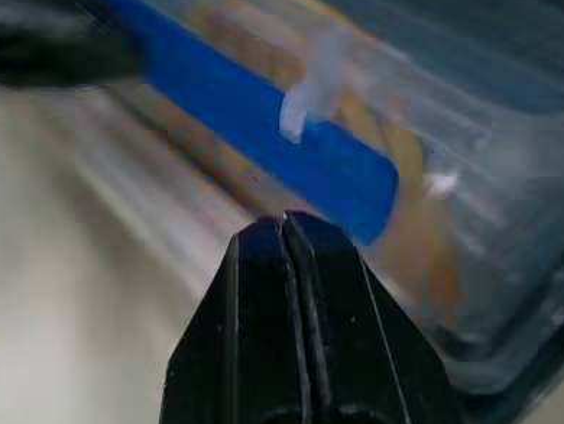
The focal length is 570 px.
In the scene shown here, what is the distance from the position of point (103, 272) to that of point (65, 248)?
0.018 m

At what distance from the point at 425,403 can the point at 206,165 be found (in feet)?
0.347

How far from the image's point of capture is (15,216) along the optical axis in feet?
0.680

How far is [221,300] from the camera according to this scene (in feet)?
0.229

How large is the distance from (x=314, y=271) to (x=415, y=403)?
2.0cm

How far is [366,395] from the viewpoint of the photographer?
0.059 m

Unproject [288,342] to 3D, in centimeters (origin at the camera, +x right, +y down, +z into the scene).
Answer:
(0.1, 1.5, 6.5)

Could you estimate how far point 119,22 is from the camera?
130 millimetres

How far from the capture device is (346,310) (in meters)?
0.068

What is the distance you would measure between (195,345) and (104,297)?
13.0cm

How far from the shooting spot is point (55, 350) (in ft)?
0.566

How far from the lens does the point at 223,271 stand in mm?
75

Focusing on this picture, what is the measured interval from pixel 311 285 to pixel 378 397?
0.016 metres

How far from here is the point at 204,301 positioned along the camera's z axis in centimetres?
7.1

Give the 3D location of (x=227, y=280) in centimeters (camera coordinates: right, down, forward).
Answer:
(-0.7, 0.9, 7.2)

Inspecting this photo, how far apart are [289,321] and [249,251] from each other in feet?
0.045

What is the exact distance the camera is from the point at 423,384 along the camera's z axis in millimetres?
62

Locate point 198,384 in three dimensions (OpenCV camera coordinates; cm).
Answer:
(-0.9, 1.8, 6.1)
